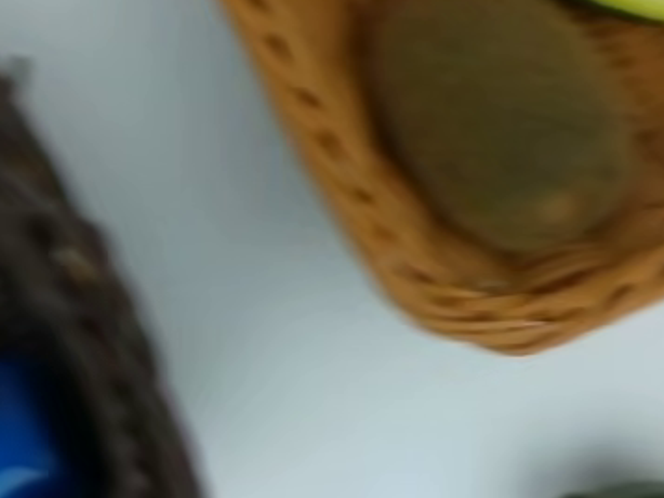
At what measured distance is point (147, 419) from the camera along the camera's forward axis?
25.6 centimetres

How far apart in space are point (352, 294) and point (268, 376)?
0.116 ft

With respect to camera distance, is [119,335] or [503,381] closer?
[119,335]

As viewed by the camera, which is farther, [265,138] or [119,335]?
[265,138]

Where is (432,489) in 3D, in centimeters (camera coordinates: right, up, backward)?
(2.9, -6.9, -32.8)

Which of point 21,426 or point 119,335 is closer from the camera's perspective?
point 119,335

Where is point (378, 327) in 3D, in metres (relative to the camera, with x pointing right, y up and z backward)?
(0.014, -0.024, -0.340)

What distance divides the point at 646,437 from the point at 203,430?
129 mm

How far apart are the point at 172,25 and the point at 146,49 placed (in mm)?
11

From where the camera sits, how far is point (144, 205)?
344 mm

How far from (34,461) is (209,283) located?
0.076m

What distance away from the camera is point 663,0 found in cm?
32.6

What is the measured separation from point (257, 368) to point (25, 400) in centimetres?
7.0

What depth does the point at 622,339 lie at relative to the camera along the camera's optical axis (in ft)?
1.108

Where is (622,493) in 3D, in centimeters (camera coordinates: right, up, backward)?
(8.1, -6.9, -32.5)

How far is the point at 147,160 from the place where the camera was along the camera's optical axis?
13.58 inches

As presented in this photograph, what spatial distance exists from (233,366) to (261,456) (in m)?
0.027

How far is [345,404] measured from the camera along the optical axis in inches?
13.03

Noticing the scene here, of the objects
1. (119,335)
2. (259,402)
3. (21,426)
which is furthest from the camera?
(259,402)

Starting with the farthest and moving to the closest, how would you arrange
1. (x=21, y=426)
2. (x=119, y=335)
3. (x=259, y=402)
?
1. (x=259, y=402)
2. (x=21, y=426)
3. (x=119, y=335)

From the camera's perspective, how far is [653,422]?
337 mm

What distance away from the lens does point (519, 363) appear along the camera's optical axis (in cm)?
33.9

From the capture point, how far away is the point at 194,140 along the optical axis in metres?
0.345
